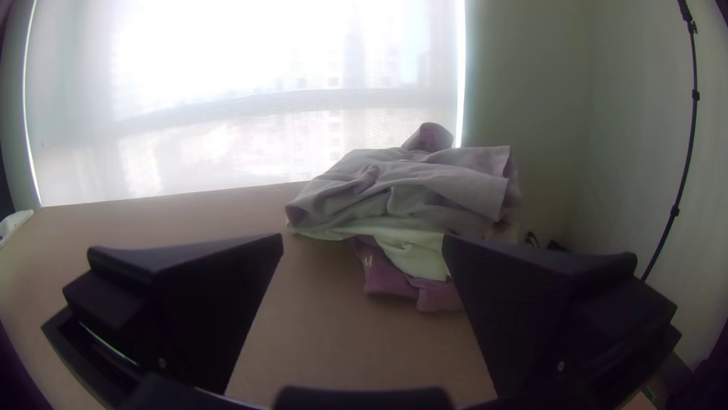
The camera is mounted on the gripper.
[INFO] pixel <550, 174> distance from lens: 0.522m
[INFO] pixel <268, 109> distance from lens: 0.688m
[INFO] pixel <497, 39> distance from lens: 0.606m
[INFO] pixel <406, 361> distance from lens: 0.173m
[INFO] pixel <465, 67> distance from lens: 0.759m
